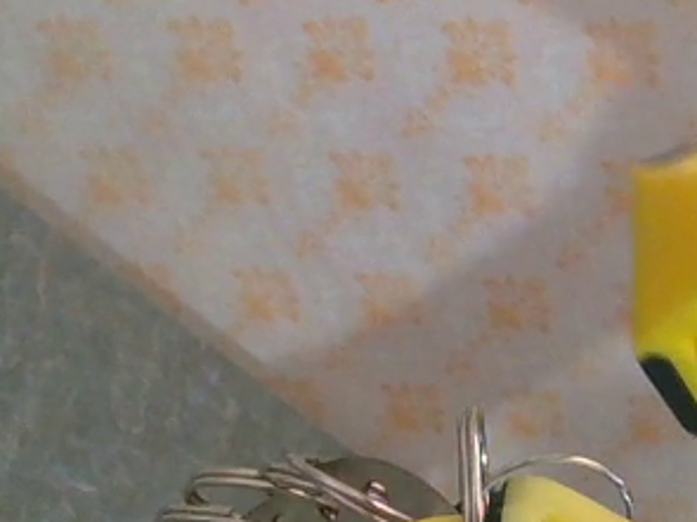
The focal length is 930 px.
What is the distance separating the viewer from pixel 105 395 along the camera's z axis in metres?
0.603

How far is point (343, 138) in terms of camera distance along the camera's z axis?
0.654 meters

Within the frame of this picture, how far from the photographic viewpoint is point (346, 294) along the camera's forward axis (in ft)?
2.315

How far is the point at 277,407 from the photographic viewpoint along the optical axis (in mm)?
694

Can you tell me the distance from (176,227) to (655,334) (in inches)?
23.51

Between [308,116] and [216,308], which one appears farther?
[216,308]

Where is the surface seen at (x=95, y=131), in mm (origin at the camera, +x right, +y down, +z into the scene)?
(-181, -95, 697)

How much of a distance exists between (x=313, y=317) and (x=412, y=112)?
183mm

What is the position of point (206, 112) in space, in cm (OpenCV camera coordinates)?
(-9.8, -10.6, 67.0)

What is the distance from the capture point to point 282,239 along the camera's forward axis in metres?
0.699

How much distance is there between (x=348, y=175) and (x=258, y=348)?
0.165m

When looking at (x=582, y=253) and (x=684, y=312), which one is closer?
(x=684, y=312)

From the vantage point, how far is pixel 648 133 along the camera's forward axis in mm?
600

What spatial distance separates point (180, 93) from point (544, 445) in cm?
38.0

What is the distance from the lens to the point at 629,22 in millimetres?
573

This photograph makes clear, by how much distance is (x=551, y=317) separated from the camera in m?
0.673

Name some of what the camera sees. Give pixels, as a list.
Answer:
- thin silvery ring (478,473)

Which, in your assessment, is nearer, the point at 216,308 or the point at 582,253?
the point at 582,253
